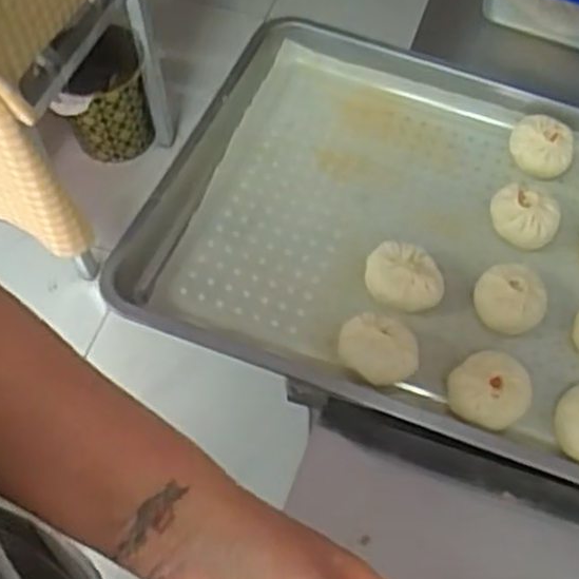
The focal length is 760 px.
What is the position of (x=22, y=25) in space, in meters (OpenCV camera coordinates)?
(-0.375, -0.376, 1.117)

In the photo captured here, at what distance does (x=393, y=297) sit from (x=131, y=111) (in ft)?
3.863

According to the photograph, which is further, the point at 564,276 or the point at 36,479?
the point at 564,276

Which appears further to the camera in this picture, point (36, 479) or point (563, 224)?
point (563, 224)

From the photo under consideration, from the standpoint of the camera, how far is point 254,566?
0.339 meters

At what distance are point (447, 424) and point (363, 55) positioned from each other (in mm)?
436

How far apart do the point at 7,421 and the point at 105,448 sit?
0.144 feet

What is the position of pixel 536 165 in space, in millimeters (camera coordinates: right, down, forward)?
(249, -126, 741)

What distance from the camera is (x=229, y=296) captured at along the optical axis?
0.702 meters

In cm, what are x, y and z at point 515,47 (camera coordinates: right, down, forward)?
(27.4, -29.4, 88.8)

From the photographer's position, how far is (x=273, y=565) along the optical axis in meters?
0.338

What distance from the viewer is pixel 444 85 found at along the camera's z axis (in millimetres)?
798

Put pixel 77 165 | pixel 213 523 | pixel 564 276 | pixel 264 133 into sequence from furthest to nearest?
pixel 77 165 → pixel 264 133 → pixel 564 276 → pixel 213 523

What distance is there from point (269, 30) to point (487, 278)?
37.4 cm

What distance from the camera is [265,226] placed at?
0.746m

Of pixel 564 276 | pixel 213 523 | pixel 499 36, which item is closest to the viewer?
pixel 213 523

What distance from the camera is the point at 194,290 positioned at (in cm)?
70.7

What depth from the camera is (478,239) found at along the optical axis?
2.366 ft

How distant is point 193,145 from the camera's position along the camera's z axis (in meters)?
0.731

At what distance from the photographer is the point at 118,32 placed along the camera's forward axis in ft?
5.535

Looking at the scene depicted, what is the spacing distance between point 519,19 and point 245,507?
2.353 feet

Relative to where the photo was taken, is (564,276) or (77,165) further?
(77,165)

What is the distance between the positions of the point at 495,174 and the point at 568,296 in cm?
15.3
